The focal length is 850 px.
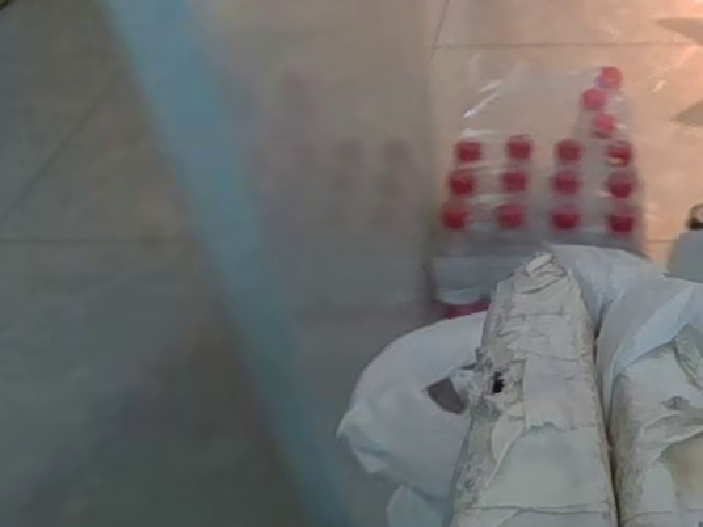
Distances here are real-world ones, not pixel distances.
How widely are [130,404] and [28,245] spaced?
413mm

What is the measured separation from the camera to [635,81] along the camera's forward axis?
59.80 inches

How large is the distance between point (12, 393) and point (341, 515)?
24.83 inches

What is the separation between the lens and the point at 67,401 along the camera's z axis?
3.667ft

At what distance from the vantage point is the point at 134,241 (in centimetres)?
136.5

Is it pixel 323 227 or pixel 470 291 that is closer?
pixel 323 227

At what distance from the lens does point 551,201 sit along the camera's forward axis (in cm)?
94.2

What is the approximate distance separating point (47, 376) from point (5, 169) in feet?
1.802

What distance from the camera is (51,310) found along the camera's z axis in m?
1.264

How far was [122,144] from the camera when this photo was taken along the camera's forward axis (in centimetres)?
159.2

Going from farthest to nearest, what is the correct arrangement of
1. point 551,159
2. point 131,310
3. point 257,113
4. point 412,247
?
point 131,310 → point 551,159 → point 412,247 → point 257,113

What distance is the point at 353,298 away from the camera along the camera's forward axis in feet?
2.239

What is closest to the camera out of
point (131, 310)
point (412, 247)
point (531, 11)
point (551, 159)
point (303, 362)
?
point (303, 362)

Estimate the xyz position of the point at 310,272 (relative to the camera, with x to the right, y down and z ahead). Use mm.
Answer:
(-25, 6, 580)

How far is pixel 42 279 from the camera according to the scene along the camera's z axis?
4.339ft

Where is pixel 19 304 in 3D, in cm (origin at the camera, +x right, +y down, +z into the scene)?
(-45.3, 6.1, 128.6)

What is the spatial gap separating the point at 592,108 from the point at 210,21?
744mm

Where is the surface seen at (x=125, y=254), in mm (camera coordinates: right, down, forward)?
(-324, -9, 1339)

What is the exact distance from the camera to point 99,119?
5.516 feet

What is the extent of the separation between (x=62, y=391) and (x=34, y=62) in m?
0.998

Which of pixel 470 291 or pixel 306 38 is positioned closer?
pixel 306 38

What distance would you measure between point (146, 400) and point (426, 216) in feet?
1.363

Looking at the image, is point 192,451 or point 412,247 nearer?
point 412,247
